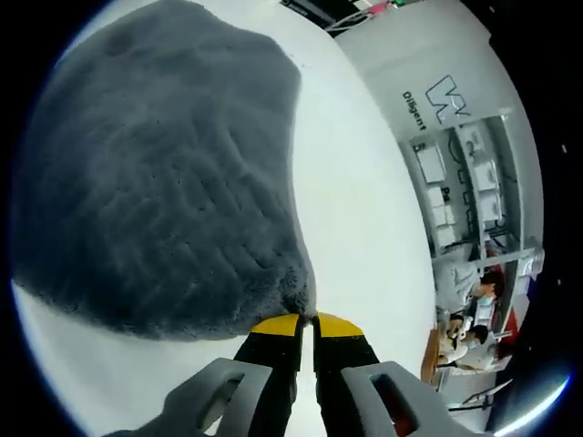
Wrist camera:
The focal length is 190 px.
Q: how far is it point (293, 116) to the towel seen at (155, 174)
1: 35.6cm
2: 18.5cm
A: 2
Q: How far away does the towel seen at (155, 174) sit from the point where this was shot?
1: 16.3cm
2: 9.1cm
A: 2
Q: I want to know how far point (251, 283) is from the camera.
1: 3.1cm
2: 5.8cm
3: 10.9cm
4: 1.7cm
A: 3
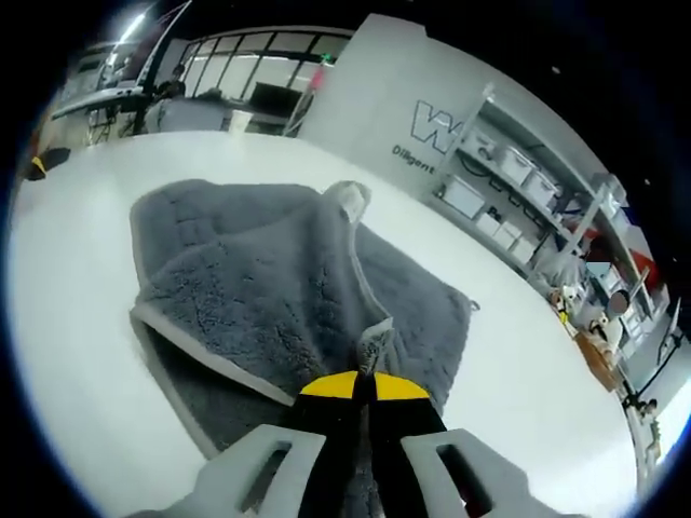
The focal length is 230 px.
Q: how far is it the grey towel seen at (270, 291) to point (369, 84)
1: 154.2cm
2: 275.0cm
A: 2
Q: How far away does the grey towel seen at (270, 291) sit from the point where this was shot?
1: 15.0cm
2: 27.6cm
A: 1
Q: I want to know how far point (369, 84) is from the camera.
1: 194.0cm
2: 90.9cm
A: 1
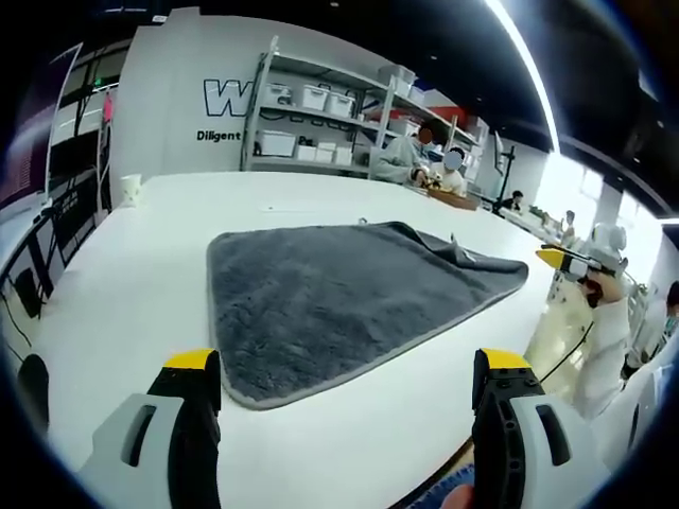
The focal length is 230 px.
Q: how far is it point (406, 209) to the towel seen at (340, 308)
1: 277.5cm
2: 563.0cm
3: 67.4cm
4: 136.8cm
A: 3
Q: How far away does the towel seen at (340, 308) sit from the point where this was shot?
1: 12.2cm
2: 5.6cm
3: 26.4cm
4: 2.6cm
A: 3
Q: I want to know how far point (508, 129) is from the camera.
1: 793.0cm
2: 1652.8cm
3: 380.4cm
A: 3
